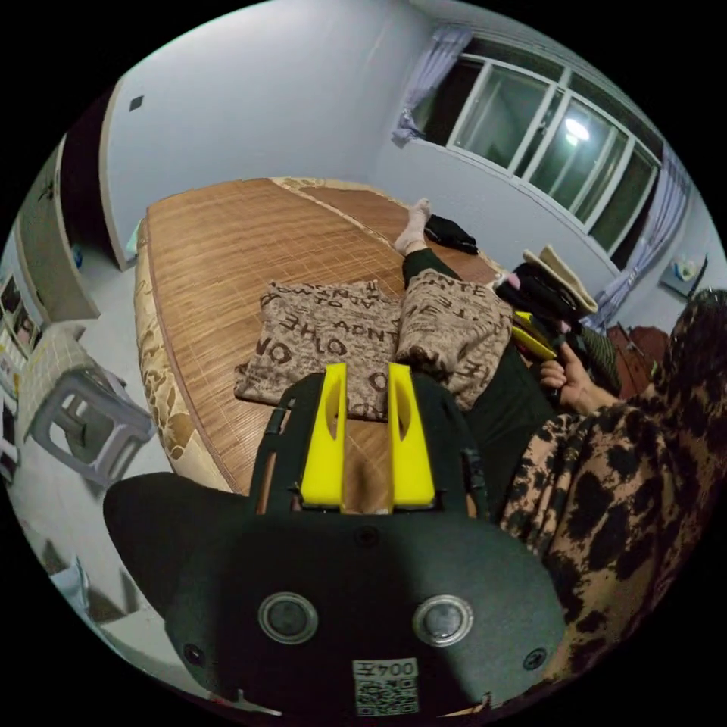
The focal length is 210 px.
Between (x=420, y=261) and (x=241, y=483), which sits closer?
(x=241, y=483)

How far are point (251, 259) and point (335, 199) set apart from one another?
2.891 ft

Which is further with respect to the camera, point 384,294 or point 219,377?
point 384,294

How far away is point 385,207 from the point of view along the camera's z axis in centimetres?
117.9

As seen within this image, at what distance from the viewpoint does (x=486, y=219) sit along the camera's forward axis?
154.1 cm

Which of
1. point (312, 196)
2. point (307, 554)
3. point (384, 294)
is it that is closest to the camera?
point (307, 554)

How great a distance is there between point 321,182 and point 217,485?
188.4cm

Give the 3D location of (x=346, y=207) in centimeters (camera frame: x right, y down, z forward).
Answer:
(-11.7, -88.7, 97.4)

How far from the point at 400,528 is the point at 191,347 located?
0.464 m

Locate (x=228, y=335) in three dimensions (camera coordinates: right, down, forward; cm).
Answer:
(-28.4, -7.0, 37.8)

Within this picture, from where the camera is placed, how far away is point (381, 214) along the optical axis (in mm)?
1061

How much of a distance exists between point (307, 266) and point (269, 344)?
1.067ft

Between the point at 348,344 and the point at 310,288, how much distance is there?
0.197 metres

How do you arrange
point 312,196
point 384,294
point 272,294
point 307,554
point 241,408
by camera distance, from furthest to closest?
1. point 312,196
2. point 384,294
3. point 272,294
4. point 241,408
5. point 307,554

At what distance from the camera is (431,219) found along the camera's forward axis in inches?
42.76

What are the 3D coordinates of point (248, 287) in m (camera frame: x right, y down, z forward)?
(-0.299, -0.205, 0.461)

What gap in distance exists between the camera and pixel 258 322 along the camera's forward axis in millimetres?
417

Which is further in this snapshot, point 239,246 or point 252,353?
point 239,246

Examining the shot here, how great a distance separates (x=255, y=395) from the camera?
13.09 inches

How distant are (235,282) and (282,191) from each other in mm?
978

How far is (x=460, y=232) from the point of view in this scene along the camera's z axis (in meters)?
1.094

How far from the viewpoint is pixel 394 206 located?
1.294 metres

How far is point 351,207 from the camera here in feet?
3.303
